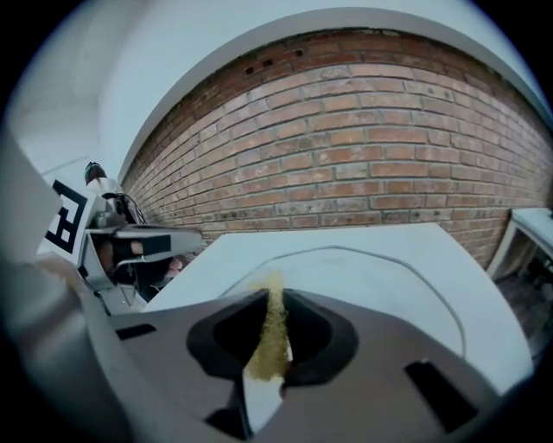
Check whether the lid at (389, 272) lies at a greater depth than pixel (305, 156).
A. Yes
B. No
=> B. No
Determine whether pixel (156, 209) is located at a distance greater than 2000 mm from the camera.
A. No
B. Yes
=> A. No
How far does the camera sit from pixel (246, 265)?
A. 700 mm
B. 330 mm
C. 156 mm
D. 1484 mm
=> B. 330 mm
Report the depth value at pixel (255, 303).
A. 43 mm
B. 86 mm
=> B. 86 mm
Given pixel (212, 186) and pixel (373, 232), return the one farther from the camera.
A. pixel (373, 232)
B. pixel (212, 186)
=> B. pixel (212, 186)
